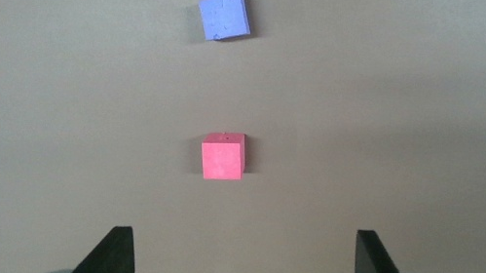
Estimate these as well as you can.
Operator: If I draw an arrow from the purple block at pixel (223,12) to the gripper, does it point right or left?
1. right
2. left
Robot: 1
Operator: Counting pixel rows from the top of the image, which of the purple block at pixel (223,12) or the pinkish-red cube at pixel (221,148) has the lower row index?
1. the pinkish-red cube
2. the purple block
Robot: 2
